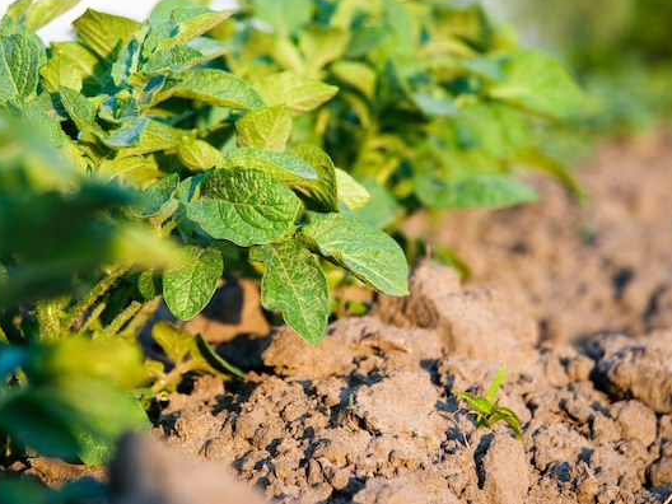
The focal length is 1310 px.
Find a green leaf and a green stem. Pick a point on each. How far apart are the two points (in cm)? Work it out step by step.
Green leaf: pixel (472, 191), depth ≈ 88.1 cm
Green stem: pixel (93, 295), depth ≈ 64.9 cm
Gap in the image plane ≈ 23.0 cm
Depth gap = 88.1 - 64.9 = 23.2 cm
Total distance = sqrt(gap in the image plane^2 + depth gap^2) = sqrt(23.0^2 + 23.2^2) = 32.7 cm
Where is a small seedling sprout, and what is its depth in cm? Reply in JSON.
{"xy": [493, 407], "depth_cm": 68.2}
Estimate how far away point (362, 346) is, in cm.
75.9
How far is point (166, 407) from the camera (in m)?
0.723
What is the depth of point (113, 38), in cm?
72.8
